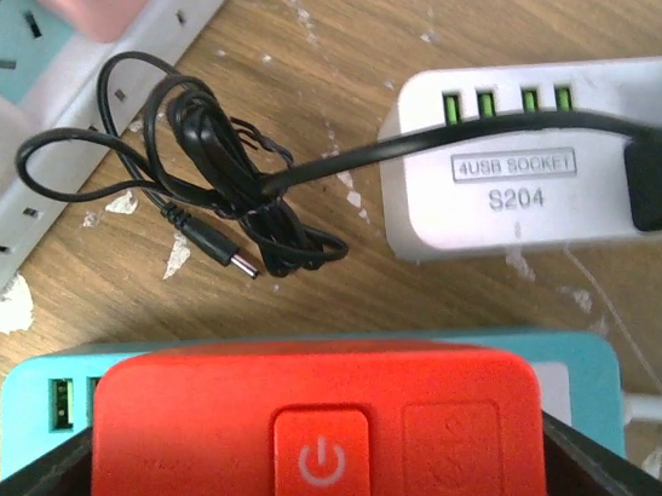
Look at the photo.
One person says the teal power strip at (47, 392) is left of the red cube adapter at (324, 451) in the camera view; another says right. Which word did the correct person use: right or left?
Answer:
left
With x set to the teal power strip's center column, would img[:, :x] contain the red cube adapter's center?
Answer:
no
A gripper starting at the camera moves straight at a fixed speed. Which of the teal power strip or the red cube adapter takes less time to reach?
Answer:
the red cube adapter
